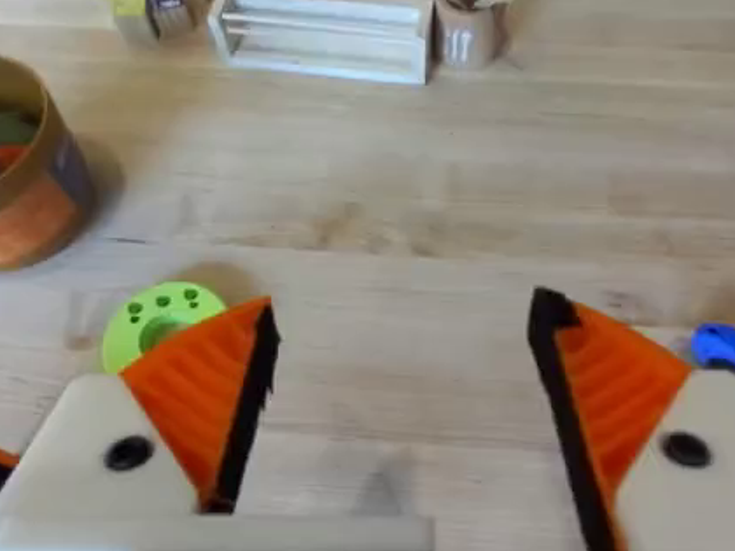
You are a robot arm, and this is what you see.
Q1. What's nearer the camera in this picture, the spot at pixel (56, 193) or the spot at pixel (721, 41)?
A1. the spot at pixel (56, 193)

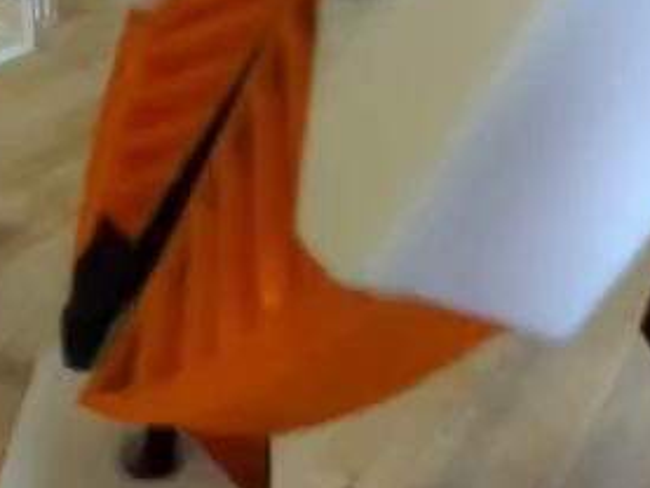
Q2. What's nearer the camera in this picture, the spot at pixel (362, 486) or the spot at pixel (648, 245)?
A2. the spot at pixel (362, 486)

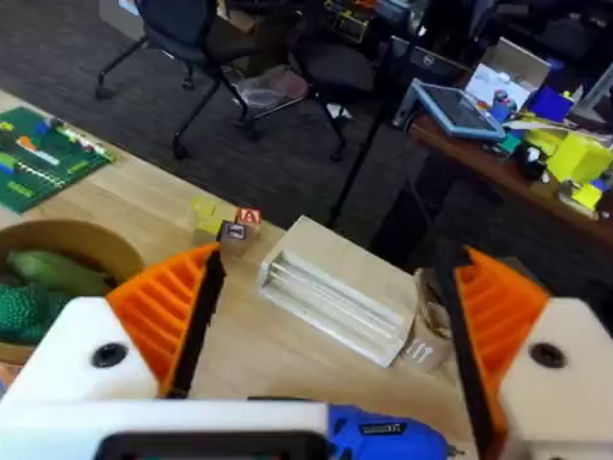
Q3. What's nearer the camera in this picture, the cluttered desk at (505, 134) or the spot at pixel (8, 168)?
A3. the spot at pixel (8, 168)

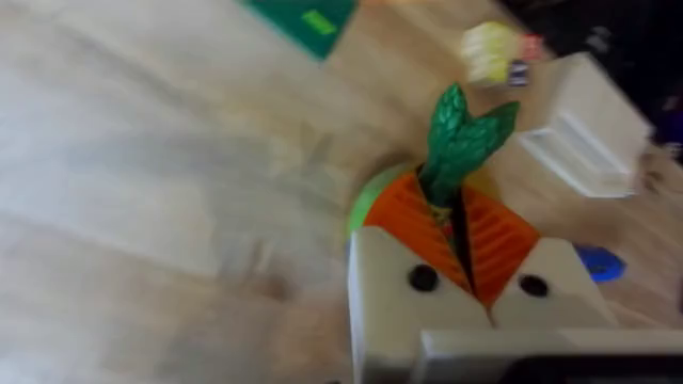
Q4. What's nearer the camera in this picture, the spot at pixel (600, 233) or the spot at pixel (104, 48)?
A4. the spot at pixel (104, 48)

